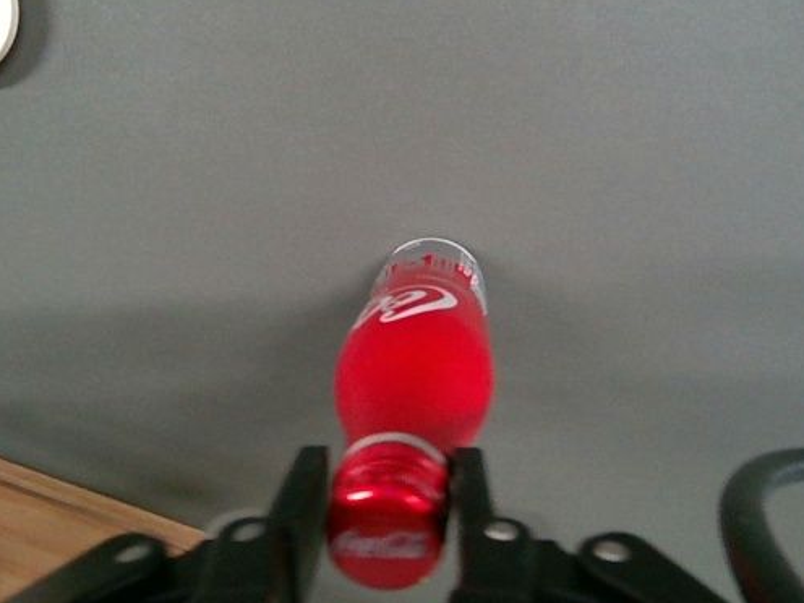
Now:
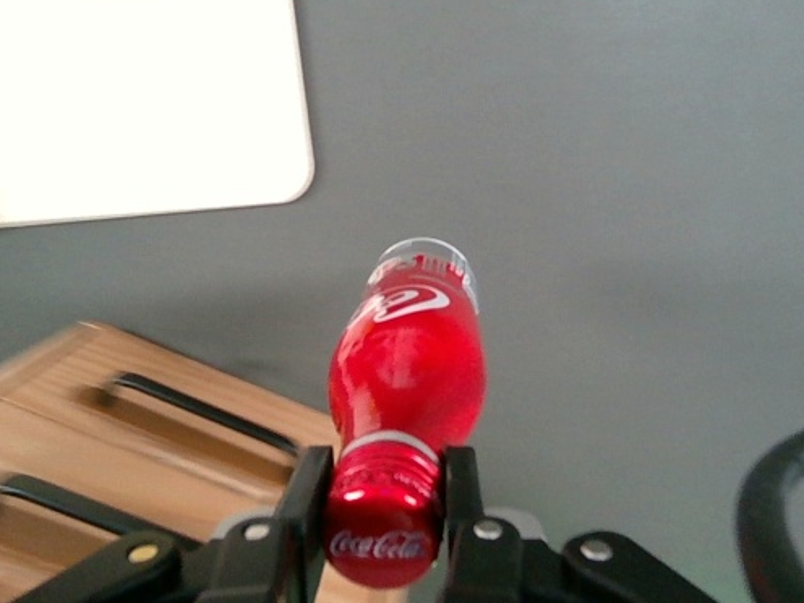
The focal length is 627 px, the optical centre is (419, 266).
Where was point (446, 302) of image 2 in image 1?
moved
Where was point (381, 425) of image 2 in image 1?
moved
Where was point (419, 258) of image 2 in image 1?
moved
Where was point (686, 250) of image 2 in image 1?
[753, 170]
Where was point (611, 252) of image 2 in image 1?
[612, 173]
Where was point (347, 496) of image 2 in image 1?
moved
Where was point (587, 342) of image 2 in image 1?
[568, 350]
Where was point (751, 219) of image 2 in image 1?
out of view
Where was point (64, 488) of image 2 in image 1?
out of view
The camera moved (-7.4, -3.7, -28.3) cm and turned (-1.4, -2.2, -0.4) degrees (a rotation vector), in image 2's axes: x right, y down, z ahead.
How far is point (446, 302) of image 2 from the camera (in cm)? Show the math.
In image 1: it moved, so can't triangulate
Depth by eye ≈ 20.9 cm
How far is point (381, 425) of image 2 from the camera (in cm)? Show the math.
In image 1: it moved, so can't triangulate
Depth by eye ≈ 15.6 cm
